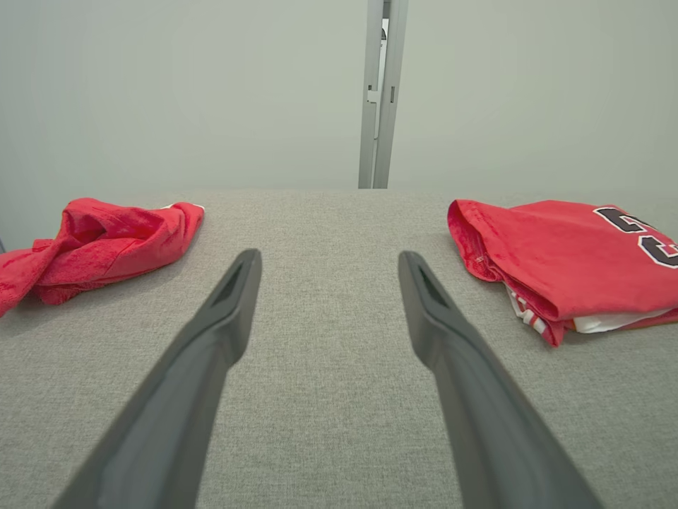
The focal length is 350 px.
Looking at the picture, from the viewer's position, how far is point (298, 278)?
330 millimetres

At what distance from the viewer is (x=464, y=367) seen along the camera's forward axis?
0.241 ft

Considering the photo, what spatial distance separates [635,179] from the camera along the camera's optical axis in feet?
3.139

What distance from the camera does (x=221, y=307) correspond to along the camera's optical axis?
0.081 m

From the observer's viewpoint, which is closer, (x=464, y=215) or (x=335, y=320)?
(x=335, y=320)

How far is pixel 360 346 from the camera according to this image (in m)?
0.269

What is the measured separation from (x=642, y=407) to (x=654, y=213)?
399 mm

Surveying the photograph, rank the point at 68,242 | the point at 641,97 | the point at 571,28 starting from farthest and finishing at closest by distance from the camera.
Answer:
the point at 641,97 > the point at 571,28 > the point at 68,242

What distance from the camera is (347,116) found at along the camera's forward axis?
802mm

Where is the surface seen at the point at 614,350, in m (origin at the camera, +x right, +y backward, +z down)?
(0.218, -0.279, 0.076)

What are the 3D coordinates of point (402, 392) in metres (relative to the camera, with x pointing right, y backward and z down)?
(0.044, -0.242, 0.095)

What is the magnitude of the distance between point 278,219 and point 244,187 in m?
0.474

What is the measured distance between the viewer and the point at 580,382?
0.255 m

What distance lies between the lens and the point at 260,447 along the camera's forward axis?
211 millimetres

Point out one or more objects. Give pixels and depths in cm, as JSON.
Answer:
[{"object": "garment", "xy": [580, 266], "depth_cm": 31.2}]

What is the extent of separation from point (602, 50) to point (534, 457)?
41.11 inches

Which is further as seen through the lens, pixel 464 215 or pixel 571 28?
pixel 571 28

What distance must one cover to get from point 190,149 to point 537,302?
0.794 metres
